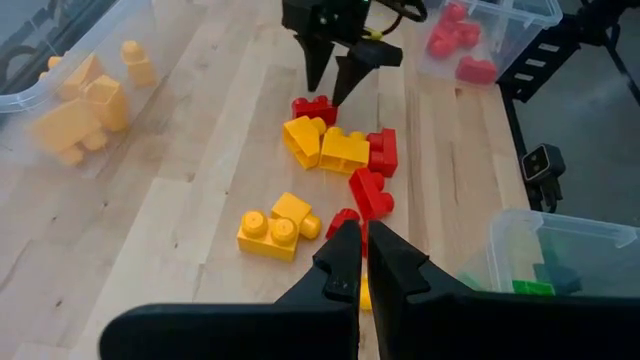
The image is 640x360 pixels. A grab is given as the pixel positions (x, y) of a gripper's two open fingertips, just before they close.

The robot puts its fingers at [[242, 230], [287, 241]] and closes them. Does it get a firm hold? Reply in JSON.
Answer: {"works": false, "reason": "too_narrow"}

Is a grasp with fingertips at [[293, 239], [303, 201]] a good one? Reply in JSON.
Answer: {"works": false, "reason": "finger_hits_object"}

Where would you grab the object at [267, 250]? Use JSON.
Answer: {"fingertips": [[262, 257], [274, 216]]}

